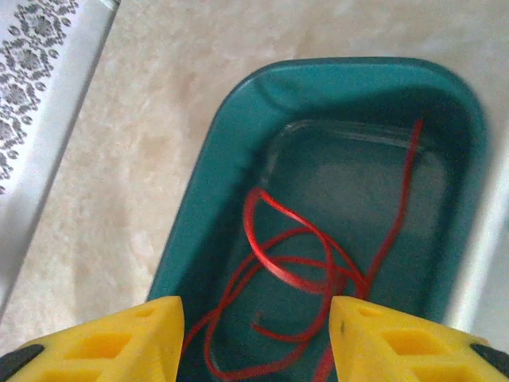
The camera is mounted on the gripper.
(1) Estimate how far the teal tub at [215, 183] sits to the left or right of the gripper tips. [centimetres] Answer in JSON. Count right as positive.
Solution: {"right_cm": -2.8}
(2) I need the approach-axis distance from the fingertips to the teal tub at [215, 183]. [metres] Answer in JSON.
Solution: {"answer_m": 0.142}
